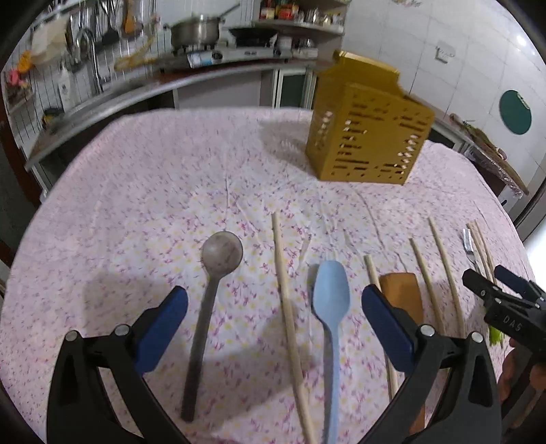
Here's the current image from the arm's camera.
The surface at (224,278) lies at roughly 0.168 m from the camera.
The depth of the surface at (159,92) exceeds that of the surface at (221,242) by 0.371 m.
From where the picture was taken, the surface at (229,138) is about 0.303 m away.
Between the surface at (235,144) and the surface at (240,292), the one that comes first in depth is the surface at (240,292).
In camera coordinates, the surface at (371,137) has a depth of 0.216 m.
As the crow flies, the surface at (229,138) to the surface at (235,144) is 0.021 m.
